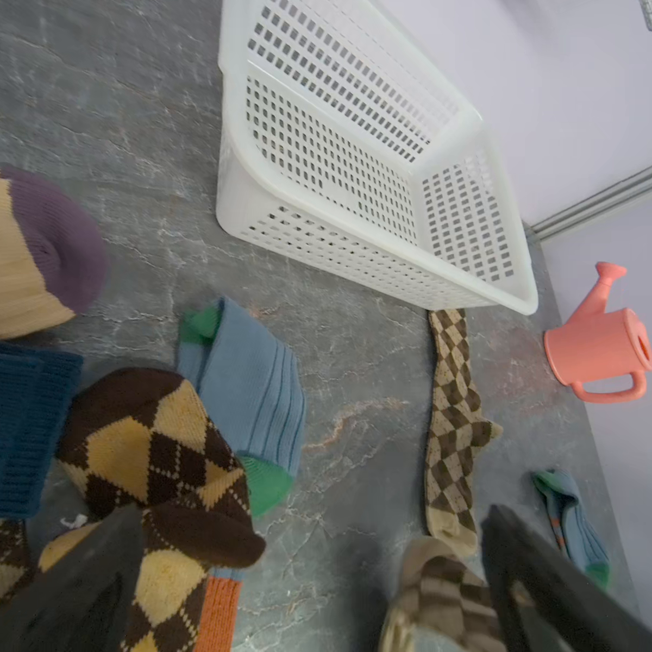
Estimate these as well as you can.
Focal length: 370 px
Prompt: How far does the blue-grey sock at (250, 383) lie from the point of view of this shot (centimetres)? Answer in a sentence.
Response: The scene depth at the blue-grey sock at (250, 383) is 24.6 cm.

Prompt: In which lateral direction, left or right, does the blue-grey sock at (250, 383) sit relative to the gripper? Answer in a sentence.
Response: To line up with the blue-grey sock at (250, 383), the gripper must shift left.

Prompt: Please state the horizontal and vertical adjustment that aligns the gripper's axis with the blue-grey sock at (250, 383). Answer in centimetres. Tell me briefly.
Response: Go 3.5 cm to the left and 5.8 cm down.

